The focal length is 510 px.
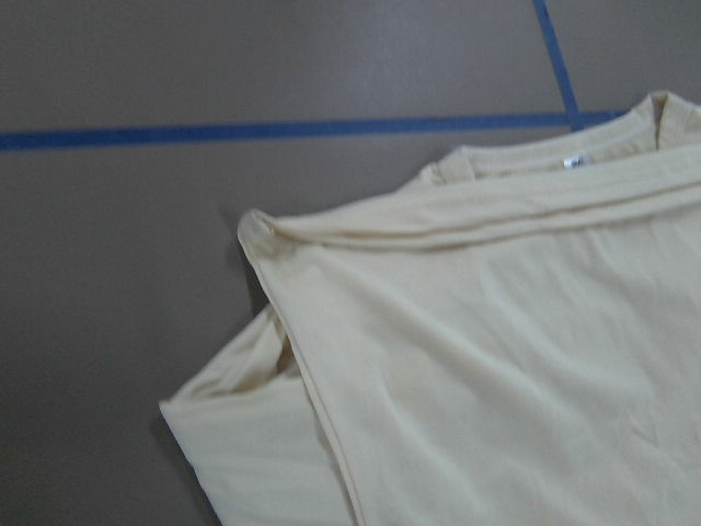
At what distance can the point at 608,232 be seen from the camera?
1.023 ft

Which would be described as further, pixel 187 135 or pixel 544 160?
pixel 544 160

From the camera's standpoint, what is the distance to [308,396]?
0.236 m

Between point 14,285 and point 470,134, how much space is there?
0.255 meters

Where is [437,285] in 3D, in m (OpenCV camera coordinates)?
(0.046, 0.010, 0.271)

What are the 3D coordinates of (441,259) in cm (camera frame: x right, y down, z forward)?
(4.9, -0.4, 27.6)

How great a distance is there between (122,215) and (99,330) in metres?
0.056

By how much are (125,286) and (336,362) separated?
0.349 ft

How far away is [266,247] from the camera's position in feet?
0.833

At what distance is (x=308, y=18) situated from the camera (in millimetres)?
302

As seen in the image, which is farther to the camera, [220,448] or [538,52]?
[538,52]

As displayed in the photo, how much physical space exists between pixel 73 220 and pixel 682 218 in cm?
35.8

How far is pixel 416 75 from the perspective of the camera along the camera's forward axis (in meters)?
0.311

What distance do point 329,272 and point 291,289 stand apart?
0.067 feet

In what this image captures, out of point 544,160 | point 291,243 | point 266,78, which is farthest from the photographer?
point 544,160

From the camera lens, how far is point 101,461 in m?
0.221

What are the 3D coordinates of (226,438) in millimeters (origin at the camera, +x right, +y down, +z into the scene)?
(-56, 77, 227)

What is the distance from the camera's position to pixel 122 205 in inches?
9.82

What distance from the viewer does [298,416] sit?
23.3cm

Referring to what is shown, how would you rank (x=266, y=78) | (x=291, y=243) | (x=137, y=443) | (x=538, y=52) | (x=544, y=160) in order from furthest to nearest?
(x=538, y=52), (x=544, y=160), (x=266, y=78), (x=291, y=243), (x=137, y=443)

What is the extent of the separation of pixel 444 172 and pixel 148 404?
19.3cm

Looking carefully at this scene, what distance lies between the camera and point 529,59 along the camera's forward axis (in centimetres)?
33.5
